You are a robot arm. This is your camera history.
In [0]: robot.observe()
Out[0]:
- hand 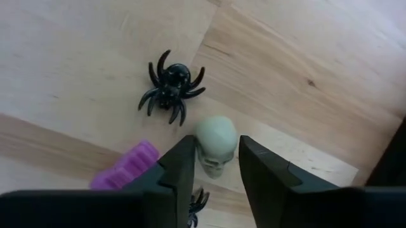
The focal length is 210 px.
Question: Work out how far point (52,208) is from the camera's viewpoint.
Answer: Approximately 3.5 centimetres

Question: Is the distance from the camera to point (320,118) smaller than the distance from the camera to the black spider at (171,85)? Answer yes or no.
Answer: No

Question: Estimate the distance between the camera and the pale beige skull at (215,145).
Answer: Approximately 10.1 centimetres

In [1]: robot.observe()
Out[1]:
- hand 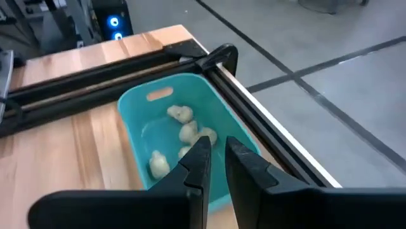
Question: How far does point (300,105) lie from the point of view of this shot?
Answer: Approximately 145.5 centimetres

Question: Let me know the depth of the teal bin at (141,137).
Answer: Approximately 25.2 centimetres

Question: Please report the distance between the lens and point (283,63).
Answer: Approximately 180.3 centimetres

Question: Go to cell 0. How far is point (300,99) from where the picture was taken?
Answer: Approximately 11.9 centimetres

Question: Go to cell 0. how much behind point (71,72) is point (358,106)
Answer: Approximately 3.9 centimetres

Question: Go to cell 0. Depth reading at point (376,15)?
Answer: Approximately 11.8 centimetres

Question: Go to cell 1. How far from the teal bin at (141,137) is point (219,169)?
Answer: Approximately 10.1 centimetres

